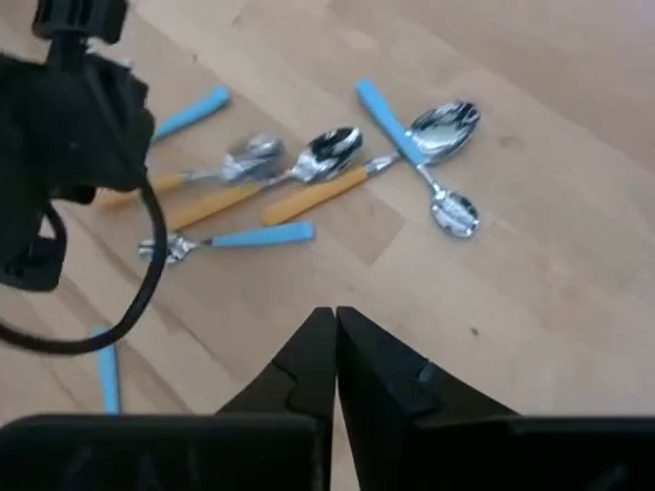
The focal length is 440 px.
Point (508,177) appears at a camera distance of 35.8 centimeters.
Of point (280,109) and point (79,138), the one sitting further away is point (280,109).
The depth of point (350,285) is 36.0 centimeters.
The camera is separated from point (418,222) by 36.1 centimeters.
